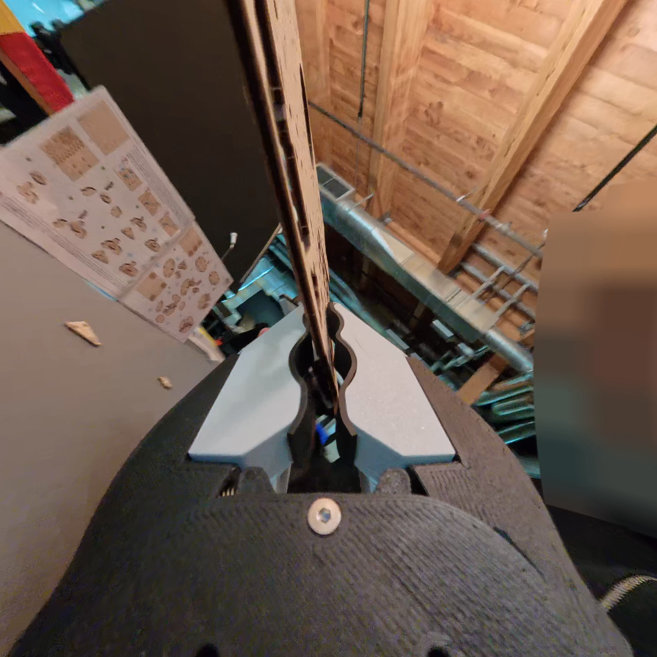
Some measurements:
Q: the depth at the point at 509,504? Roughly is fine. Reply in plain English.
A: The depth is 0.06 metres.
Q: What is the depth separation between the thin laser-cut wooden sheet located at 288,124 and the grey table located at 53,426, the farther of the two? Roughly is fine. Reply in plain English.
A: The grey table located at 53,426 is farther by 0.09 metres.
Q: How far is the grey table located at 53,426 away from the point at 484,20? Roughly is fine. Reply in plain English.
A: approx 3.14 metres
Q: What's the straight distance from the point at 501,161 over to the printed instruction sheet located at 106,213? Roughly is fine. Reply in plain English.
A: About 2.63 metres, straight-line.
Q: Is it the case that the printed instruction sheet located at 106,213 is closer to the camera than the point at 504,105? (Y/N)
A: Y
